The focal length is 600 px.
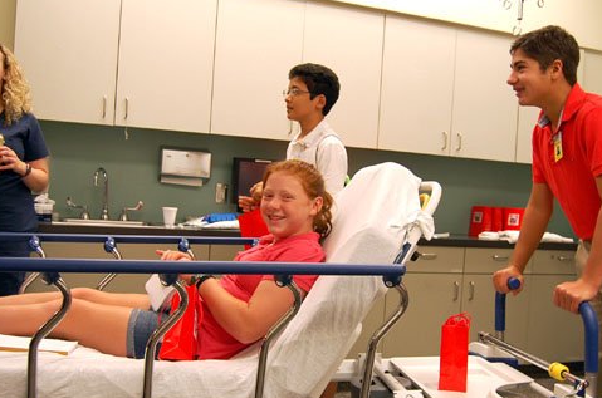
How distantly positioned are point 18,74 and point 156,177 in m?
1.36

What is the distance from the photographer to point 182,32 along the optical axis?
11.2ft

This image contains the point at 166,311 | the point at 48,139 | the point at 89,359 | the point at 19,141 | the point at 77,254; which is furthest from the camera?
the point at 48,139

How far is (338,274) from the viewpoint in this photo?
4.01 feet

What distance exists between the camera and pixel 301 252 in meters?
1.51

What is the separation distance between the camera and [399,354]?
11.0 ft

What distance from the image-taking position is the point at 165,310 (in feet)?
5.68

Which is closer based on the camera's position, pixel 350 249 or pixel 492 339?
pixel 350 249

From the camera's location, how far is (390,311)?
11.1 ft

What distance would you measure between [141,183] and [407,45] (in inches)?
73.0

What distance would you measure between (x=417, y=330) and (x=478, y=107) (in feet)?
5.17

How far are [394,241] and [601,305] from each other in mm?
962

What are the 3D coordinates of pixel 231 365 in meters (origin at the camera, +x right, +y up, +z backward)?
(-0.15, -0.36, -1.29)

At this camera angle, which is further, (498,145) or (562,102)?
(498,145)

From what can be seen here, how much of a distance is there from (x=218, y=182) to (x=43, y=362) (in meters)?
2.55

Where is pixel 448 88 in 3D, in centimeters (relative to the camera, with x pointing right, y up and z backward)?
(96, 72, -391)

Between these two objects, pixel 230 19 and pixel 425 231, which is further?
pixel 230 19

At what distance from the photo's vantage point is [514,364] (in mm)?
1813

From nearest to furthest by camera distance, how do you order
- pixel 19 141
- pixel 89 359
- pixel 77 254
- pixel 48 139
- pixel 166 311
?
pixel 89 359
pixel 166 311
pixel 19 141
pixel 77 254
pixel 48 139

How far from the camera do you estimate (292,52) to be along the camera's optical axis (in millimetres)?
3579

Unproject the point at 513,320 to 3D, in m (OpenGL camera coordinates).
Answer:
(1.29, -0.74, -3.55)

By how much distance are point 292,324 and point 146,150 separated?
8.26 feet

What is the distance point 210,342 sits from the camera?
1478 mm
